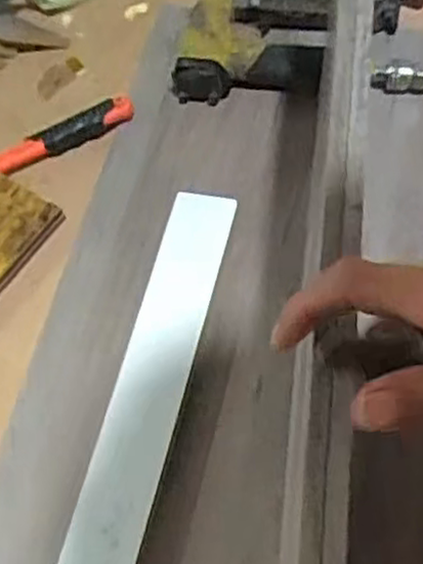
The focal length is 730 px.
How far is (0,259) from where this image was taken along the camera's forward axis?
627 mm

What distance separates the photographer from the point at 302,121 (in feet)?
2.20

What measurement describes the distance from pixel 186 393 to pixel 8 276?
0.652 feet

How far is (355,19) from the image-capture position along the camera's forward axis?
1.328 feet

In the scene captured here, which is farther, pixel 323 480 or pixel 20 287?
pixel 20 287

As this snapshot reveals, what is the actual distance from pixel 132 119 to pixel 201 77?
0.07 m

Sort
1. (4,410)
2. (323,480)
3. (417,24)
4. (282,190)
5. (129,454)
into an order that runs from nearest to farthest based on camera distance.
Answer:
(323,480)
(129,454)
(4,410)
(282,190)
(417,24)

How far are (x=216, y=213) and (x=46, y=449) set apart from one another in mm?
243

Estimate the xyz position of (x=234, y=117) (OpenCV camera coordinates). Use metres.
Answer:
(0.021, -0.149, 0.684)

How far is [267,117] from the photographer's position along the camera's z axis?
0.68 meters

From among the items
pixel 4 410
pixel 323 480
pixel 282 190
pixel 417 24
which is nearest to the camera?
pixel 323 480

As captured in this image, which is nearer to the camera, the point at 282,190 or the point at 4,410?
the point at 4,410

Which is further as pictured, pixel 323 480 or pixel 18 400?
pixel 18 400

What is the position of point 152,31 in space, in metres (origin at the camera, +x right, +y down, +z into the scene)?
(-0.056, -0.240, 0.733)

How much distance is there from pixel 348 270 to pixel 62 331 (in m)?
0.36

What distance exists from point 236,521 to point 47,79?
0.47 metres

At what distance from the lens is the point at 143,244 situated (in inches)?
24.02

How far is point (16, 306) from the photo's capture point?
611mm

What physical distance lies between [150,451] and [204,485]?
0.152 ft

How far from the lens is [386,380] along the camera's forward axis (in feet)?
0.86

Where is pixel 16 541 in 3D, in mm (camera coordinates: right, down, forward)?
(-142, 190, 520)

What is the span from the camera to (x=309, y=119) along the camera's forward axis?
670 mm

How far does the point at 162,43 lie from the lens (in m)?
0.74
